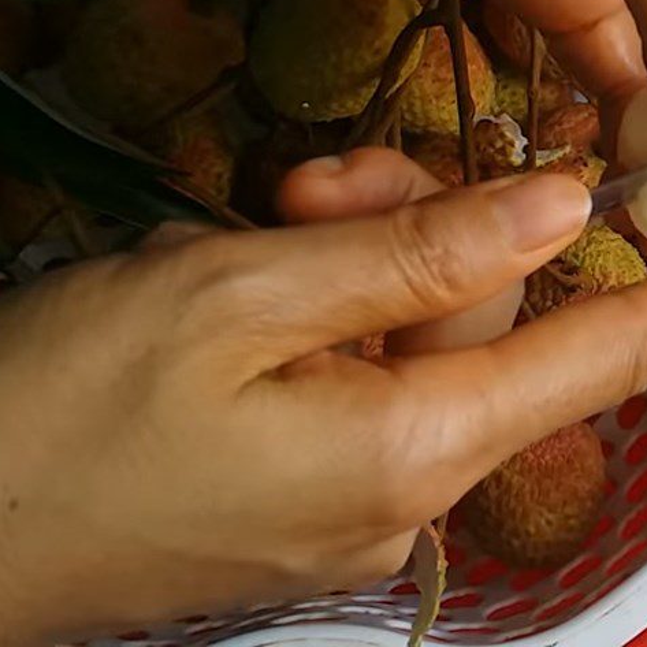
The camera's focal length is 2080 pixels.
> Between the lychee stem at pixel x=458, y=74 and the green leaf at pixel x=40, y=133, what's the distance? Answer in a sentence.
The straight-line distance between the lychee stem at pixel x=458, y=74 and the green leaf at pixel x=40, y=133 is 8.5 centimetres.
> What is the distance between the camera and the lychee stem at pixel x=458, y=74? Answer in a sentence.
The lychee stem at pixel x=458, y=74 appears at a camera distance of 40.9 centimetres.
> Depth of the green leaf at pixel x=40, y=133 from the viewer? Answer in a sentence.
The range from the camera to the green leaf at pixel x=40, y=133 is 41.7 centimetres.
